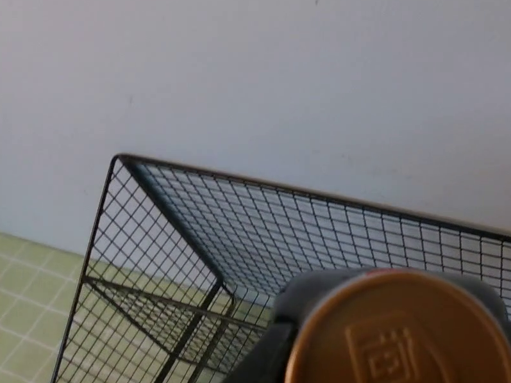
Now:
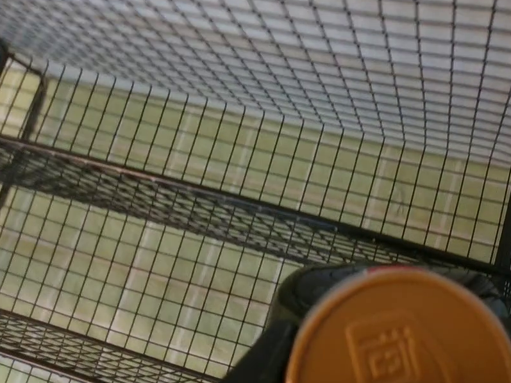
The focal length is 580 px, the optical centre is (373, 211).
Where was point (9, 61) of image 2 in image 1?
[221, 288]
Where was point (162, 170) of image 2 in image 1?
hidden
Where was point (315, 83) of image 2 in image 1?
hidden
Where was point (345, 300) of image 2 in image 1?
moved
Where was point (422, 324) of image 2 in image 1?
moved
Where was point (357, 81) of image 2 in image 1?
hidden
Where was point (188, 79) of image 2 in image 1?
hidden
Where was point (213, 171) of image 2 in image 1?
hidden
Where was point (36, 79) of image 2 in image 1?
[232, 299]
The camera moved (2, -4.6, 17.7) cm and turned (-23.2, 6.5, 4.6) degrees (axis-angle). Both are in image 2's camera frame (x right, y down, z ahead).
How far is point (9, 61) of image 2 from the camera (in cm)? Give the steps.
In image 1: (221, 288)
Lens distortion: small
Corrected for the turn = (221, 288) rotated by (23.2, -6.5, -4.6) degrees = (140, 63)
Shift in x = 140 - 9 = 131 px
Pixels from centre = 140 - 373 = -233 px
Depth = (focal length * move right - pixels from centre * move ahead) / shift = (580 * 2 - (-233) * 17.7) / 131 = (1160 - (-4124.1)) / 131 = 5284.1 / 131 = 40.3 cm
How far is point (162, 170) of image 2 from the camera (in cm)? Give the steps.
In image 1: hidden, so can't triangulate
Estimated depth ≈ 42.0 cm
